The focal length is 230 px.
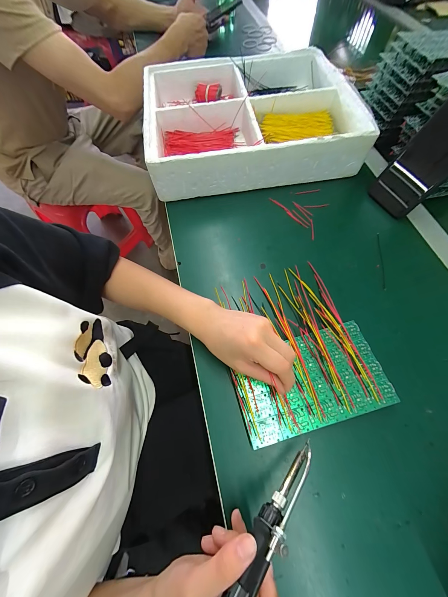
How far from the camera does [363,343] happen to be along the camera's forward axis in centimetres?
29.4

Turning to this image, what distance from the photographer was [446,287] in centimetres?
33.5

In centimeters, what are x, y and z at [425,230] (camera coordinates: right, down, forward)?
(32.3, -11.0, 37.4)

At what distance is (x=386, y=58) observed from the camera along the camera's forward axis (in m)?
0.426

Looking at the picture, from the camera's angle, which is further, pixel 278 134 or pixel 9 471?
pixel 278 134

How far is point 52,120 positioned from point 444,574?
123.4 centimetres

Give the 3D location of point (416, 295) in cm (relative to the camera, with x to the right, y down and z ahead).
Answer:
(27.4, -0.4, 33.1)

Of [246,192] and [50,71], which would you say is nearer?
[246,192]

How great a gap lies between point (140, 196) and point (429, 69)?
2.337 ft

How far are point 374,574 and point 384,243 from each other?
0.400 meters

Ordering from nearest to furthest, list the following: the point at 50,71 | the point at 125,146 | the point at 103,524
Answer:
the point at 103,524
the point at 50,71
the point at 125,146

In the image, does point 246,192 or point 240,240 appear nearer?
point 240,240

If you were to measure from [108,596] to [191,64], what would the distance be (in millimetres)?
847

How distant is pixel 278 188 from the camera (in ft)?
1.430

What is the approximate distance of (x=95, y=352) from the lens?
235mm

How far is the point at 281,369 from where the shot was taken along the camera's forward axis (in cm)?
23.3

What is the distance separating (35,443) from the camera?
16.7 centimetres

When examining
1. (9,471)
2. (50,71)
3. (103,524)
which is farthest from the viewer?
(50,71)

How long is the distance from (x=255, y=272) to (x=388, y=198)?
0.269 m

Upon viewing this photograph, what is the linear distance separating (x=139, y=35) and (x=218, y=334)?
1187 mm

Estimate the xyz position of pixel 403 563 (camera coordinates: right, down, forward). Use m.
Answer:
(0.168, 0.247, 0.218)

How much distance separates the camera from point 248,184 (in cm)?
42.0

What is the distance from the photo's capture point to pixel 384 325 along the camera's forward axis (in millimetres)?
319
